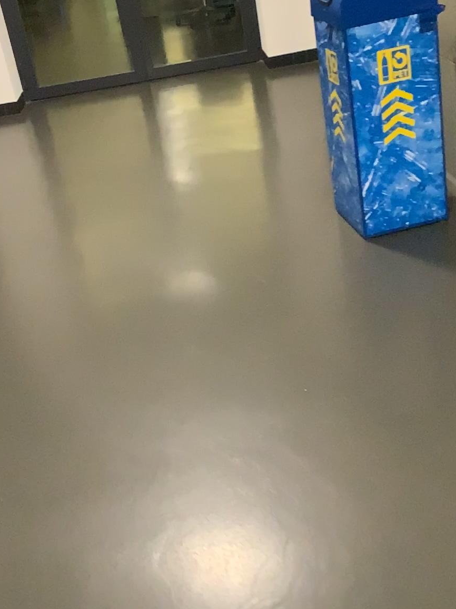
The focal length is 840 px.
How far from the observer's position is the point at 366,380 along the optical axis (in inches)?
98.4

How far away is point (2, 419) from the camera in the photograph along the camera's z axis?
2.61 m

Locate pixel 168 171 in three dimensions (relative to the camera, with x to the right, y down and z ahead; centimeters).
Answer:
(-32, -71, 442)

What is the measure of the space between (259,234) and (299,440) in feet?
4.57

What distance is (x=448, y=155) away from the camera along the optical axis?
3.59 metres

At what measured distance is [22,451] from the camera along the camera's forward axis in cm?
245

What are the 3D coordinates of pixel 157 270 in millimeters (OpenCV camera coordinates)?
(-285, -139, 3366)

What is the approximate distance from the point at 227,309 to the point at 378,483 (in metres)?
1.05

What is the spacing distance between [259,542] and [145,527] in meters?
0.29

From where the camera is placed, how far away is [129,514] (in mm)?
2150

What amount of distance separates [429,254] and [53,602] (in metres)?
1.89

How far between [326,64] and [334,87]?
0.10 m

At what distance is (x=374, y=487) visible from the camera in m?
2.10

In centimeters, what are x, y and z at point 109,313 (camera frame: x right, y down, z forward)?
(-44, 3, 311)

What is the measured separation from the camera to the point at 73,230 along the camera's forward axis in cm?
389

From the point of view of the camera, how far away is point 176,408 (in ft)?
8.28

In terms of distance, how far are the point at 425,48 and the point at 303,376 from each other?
1.42m

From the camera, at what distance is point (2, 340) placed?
10.0 ft
